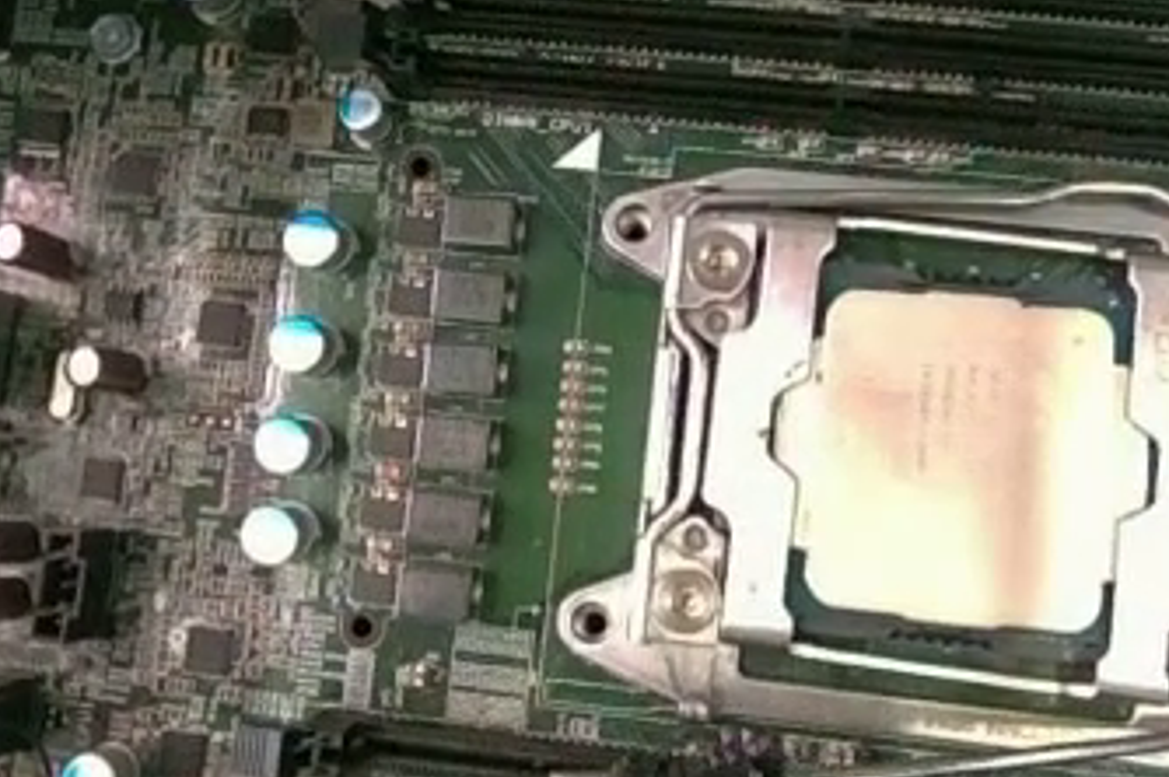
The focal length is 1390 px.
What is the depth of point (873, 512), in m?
0.185
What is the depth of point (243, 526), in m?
0.200
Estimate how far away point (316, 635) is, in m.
0.197
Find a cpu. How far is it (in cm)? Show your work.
Location: (957, 463)
Endpoints: (770, 448), (1147, 470)
Apparent span = sqrt((1147 - 770)**2 + (470 - 448)**2) = 378 px
True span ~ 5.0 cm
Depth = focal length * true span / apparent span = 1390 * 5.0 / 378 = 18.4 cm
